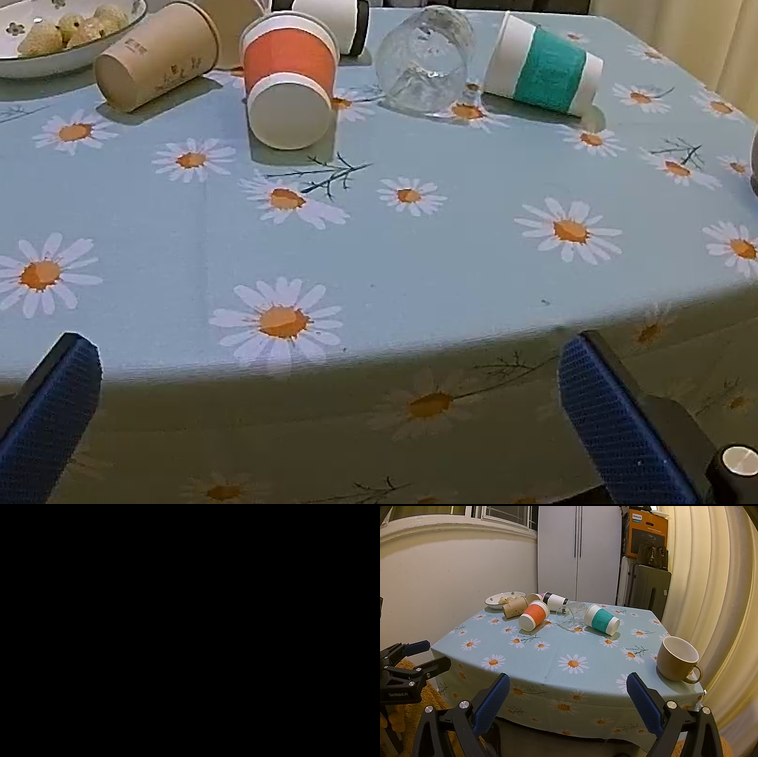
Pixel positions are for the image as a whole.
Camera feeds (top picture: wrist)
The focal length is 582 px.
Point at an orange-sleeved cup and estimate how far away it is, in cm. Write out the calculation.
Location: (289, 85)
Edge pixels: (244, 80), (334, 80)
Size in pixels = 334 - 244 = 90 px
Physical size ≈ 6.0 cm
Depth = focal length · physical size / size in pixels = 582 · 6.0 / 90 = 38.8 cm
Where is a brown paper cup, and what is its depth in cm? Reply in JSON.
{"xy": [154, 55], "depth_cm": 41.5}
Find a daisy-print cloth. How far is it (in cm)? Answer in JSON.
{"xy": [332, 245], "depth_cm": 31.2}
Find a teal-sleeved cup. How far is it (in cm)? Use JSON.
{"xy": [543, 65], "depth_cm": 43.4}
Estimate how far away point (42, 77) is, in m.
0.480
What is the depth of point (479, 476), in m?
0.338
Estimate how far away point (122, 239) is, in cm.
30.6
